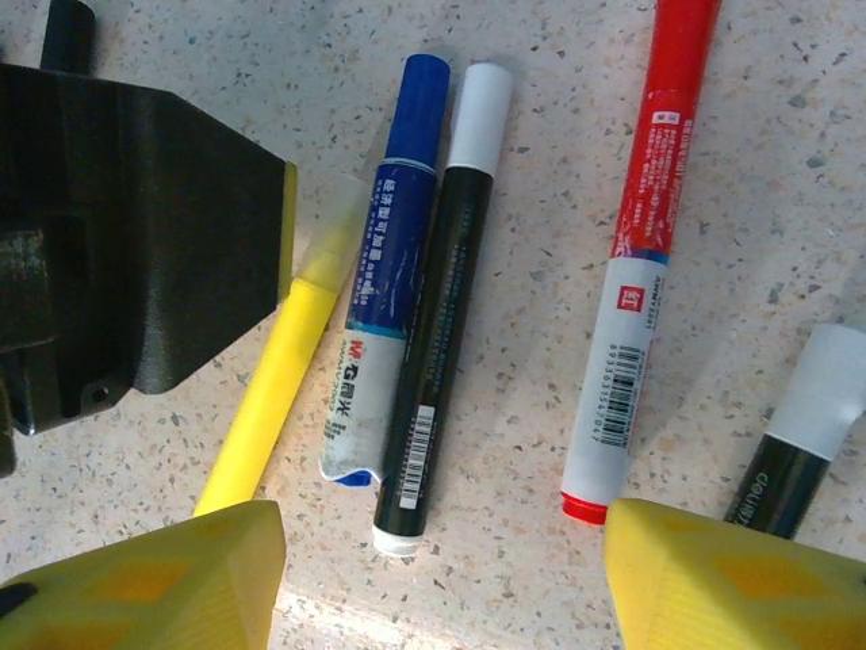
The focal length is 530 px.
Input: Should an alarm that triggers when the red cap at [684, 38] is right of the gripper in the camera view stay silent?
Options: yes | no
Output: no
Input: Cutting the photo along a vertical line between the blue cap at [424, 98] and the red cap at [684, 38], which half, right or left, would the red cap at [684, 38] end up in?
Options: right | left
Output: right
